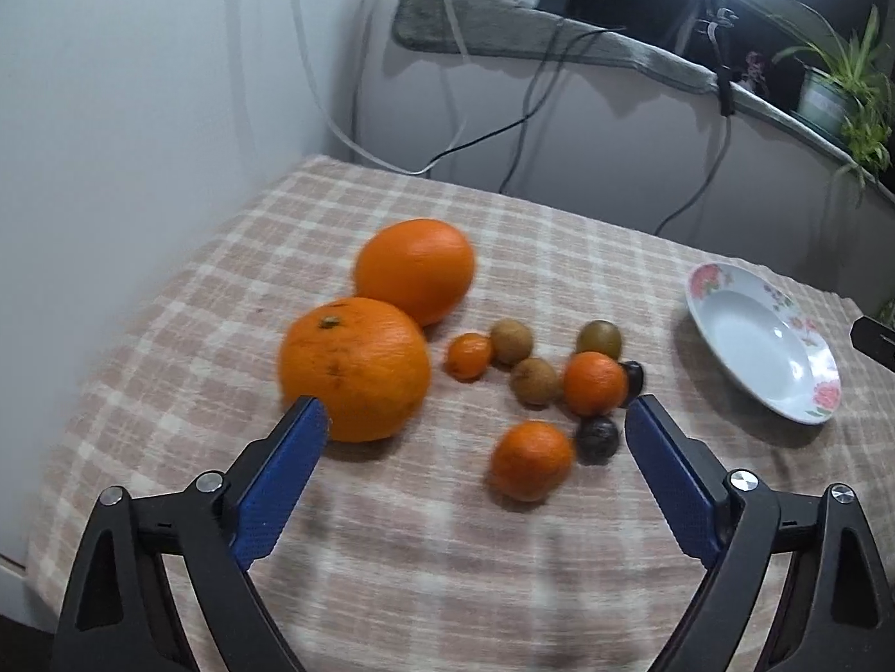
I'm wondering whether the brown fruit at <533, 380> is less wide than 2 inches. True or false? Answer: True.
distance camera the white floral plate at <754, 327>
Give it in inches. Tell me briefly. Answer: 11.8 inches from the camera.
